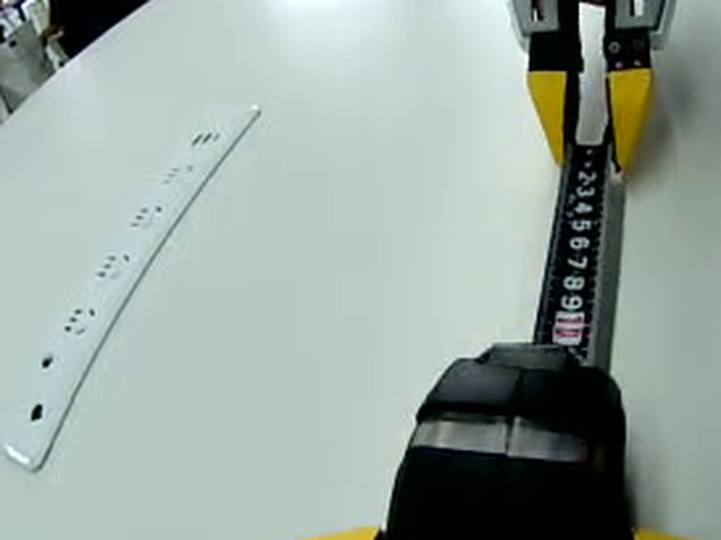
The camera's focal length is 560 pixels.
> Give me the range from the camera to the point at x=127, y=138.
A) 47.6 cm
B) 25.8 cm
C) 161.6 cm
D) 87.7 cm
A
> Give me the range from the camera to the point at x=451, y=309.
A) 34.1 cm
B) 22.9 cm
B
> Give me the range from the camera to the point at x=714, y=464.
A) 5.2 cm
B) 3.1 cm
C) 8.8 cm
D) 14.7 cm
D
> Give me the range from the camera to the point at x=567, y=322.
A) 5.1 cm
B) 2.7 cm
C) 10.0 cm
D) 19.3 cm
D
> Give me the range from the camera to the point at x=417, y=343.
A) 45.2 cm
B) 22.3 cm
B
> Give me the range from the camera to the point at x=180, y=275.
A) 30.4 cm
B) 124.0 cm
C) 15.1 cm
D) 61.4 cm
A
